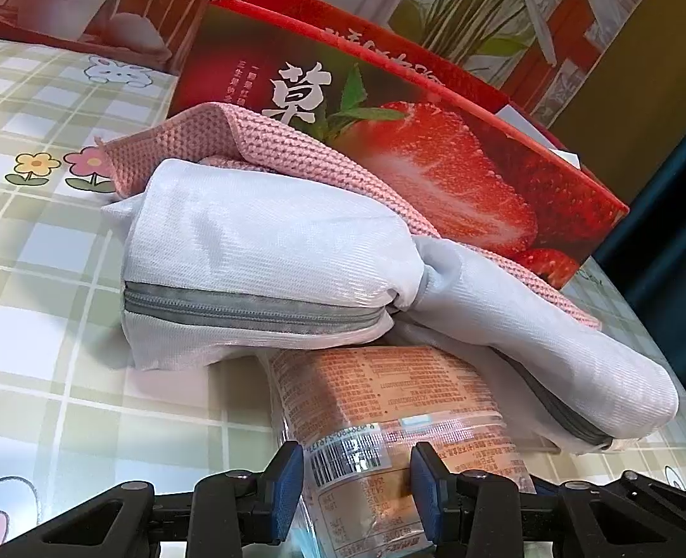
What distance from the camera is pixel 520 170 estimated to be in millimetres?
270

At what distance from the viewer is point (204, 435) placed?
0.168 m

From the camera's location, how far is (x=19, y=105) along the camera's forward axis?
284 millimetres

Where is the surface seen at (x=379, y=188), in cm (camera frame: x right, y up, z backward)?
(1.7, 4.5, -22.8)

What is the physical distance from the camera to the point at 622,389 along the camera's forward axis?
0.190 m

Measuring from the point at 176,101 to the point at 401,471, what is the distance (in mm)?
202

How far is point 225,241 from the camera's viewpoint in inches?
6.22

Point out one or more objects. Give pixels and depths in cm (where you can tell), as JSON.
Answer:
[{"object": "red strawberry gift box", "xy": [457, 168], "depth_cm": 26.6}, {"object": "pink knitted cloth", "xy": [286, 149], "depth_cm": 21.4}, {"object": "white mesh zip bag", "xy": [267, 257]}]

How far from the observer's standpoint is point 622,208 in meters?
0.295

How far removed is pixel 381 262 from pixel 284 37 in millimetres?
123

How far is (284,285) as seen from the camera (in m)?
0.164

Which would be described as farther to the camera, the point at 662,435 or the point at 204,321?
the point at 662,435

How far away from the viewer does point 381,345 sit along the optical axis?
7.80 inches

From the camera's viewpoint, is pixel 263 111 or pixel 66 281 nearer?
pixel 66 281

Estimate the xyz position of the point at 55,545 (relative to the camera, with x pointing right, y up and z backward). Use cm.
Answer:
(-4.9, -4.2, -5.9)

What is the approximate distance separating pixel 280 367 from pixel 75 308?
95 mm

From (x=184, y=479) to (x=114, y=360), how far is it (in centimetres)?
5.8

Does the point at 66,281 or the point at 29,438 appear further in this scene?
the point at 66,281
